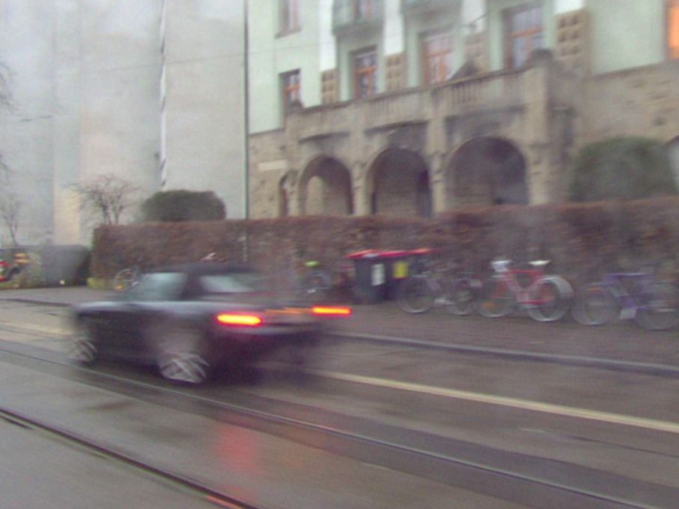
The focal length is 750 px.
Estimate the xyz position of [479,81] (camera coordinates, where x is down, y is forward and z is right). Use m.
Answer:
(-4.12, 17.90, 3.43)

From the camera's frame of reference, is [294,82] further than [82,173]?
No

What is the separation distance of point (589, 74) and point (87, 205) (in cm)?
2948

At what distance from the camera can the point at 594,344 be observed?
9662 millimetres

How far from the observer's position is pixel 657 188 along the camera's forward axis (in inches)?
468

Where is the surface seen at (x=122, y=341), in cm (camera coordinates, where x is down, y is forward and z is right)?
(95, 902, -243)

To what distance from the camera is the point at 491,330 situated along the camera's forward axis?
37.7ft

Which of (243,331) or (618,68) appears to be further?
(618,68)

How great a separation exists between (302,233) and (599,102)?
7880mm

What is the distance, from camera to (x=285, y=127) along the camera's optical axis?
27856 millimetres

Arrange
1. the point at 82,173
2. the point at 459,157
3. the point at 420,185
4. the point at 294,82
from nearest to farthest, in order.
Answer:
the point at 459,157
the point at 420,185
the point at 294,82
the point at 82,173

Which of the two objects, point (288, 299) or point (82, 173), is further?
point (82, 173)

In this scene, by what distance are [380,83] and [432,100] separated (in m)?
4.26

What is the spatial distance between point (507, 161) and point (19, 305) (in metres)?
13.6

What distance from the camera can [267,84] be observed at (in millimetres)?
28175

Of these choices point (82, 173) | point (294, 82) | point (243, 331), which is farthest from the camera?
point (82, 173)

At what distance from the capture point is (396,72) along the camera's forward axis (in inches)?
875

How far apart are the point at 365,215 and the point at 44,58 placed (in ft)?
125

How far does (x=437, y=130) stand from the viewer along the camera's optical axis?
62.5 feet

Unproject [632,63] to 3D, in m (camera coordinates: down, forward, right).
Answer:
(-4.44, 16.95, 6.96)

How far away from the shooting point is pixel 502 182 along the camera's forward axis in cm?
2018

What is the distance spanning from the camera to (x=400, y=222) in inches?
724

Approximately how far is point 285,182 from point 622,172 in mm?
16948
